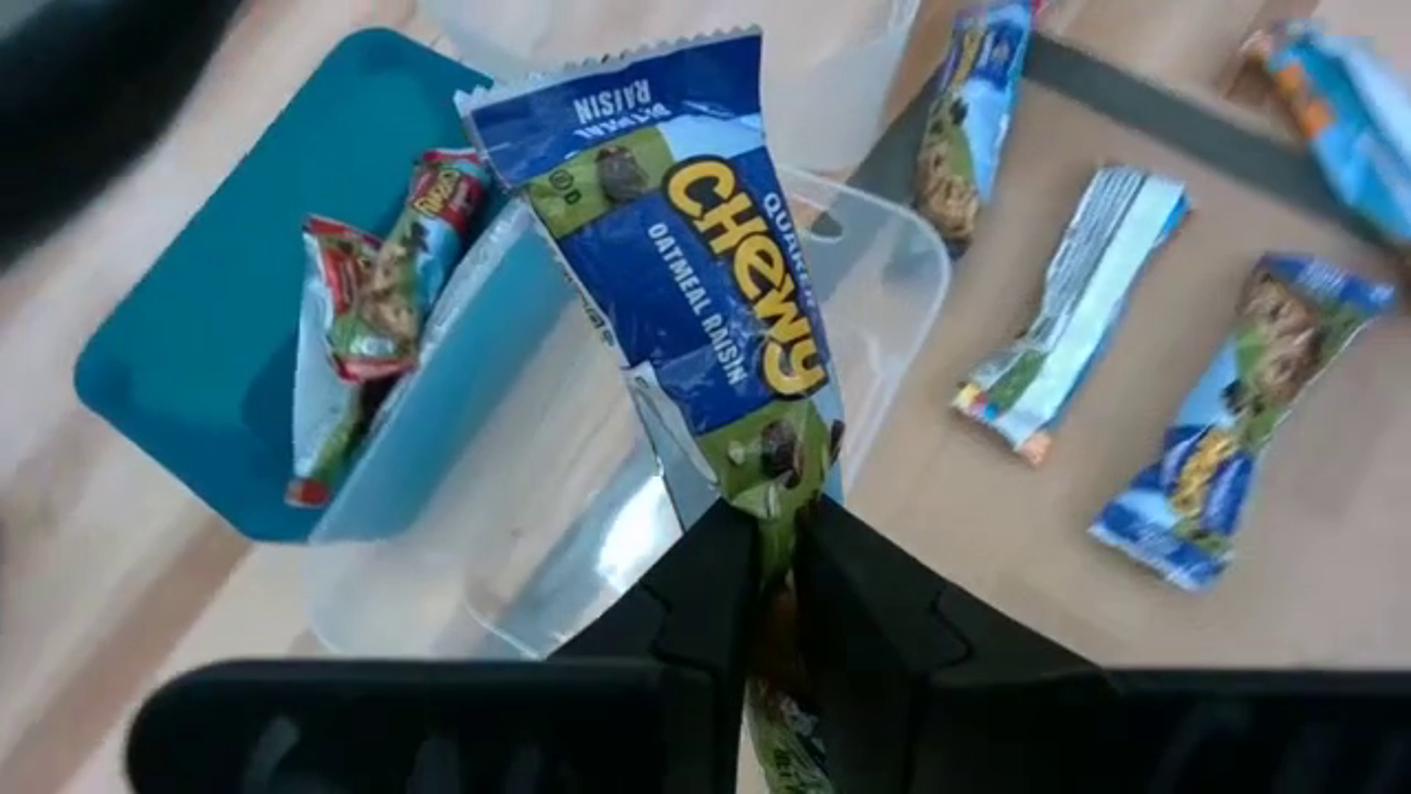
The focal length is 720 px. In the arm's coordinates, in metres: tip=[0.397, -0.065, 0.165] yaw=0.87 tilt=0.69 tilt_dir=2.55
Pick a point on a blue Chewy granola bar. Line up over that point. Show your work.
Blue Chewy granola bar: at (688, 309)
Going straight down, the gripper lands at: (780, 602)
Error right in the picture ~ -0.011 m
Error up in the picture ~ 0.026 m
Picture right, in the arm's axes = (cos(yaw), sin(yaw)) = (cos(0.87), sin(0.87)) = (0.645, 0.764)
Picture up, in the arm's axes = (-sin(yaw), cos(yaw)) = (-0.764, 0.645)
Move = error right * picture right + error up * picture up = -0.011 * (0.645, 0.764) + 0.026 * (-0.764, 0.645) = (-0.027, 0.008) m
New position = tip + move = (0.397, -0.065) + (-0.027, 0.008) = (0.370, -0.057) m
Length of the move = sqrt((-0.027)**2 + 0.008**2) = 0.028 m
Lined up to begin with (within 0.02 m)? 0.028 >= 0.02, so no
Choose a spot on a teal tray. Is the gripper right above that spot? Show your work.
Teal tray: at (210, 387)
Going straight down, the gripper lands at: (780, 602)
Error right in the picture ~ -0.242 m
Error up in the picture ~ 0.089 m
Picture right, in the arm's axes = (cos(yaw), sin(yaw)) = (cos(0.87), sin(0.87)) = (0.645, 0.764)
Picture up, in the arm's axes = (-sin(yaw), cos(yaw)) = (-0.764, 0.645)
Move = error right * picture right + error up * picture up = -0.242 * (0.645, 0.764) + 0.089 * (-0.764, 0.645) = (-0.224, -0.127) m
New position = tip + move = (0.397, -0.065) + (-0.224, -0.127) = (0.173, -0.192) m
Length of the move = sqrt((-0.224)**2 + (-0.127)**2) = 0.257 m
Lined up (within 0.02 m)? 0.257 >= 0.02, so no
